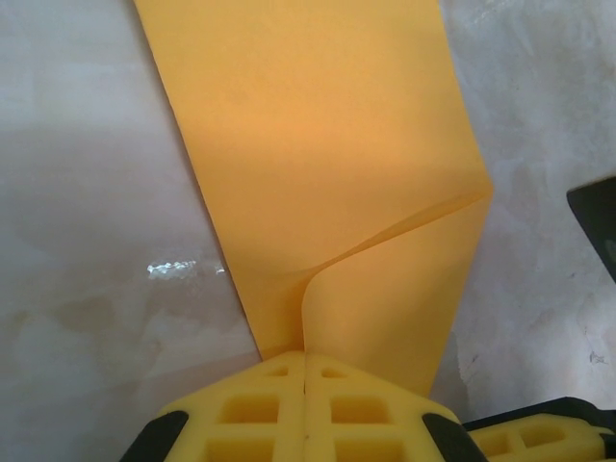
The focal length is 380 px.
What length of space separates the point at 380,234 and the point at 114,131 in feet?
0.243

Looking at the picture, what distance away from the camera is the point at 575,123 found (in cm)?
18.1

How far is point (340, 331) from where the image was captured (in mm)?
102

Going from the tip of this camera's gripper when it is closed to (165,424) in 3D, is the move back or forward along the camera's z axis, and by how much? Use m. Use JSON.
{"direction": "back", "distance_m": 0.034}

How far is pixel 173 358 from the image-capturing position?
8.1 centimetres

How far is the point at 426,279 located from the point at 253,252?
0.195ft

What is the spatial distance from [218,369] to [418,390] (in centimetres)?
6.5

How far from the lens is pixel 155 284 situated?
0.264 ft

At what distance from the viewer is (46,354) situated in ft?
0.228

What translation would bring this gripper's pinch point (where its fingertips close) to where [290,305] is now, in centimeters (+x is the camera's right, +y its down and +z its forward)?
(-0.4, -1.6, 0.2)

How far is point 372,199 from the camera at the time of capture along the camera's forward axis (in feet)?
0.364

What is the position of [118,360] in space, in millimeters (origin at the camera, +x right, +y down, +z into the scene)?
(-37, 25, 76)

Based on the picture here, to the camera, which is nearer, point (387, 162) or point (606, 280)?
point (387, 162)

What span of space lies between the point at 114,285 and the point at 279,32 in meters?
0.074

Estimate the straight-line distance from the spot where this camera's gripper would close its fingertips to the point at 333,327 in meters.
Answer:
0.014

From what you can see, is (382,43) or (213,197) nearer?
(213,197)

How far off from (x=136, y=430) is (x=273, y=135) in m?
0.073

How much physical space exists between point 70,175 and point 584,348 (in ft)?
0.693

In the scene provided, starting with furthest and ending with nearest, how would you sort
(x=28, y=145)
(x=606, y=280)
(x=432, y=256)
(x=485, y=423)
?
(x=606, y=280) → (x=432, y=256) → (x=485, y=423) → (x=28, y=145)

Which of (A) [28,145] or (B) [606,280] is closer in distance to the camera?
(A) [28,145]

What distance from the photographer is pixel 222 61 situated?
3.54 inches

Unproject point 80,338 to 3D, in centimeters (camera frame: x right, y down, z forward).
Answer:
(-4.3, 2.0, 7.2)

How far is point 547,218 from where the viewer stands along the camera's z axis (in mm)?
162

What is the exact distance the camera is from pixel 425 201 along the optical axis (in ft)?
0.400

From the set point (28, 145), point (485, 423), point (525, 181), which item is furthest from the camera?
point (525, 181)

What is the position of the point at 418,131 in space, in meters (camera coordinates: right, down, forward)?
(0.038, -0.033, 0.122)

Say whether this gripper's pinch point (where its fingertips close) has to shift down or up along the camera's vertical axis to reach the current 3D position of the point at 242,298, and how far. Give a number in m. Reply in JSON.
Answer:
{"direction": "up", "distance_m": 0.019}
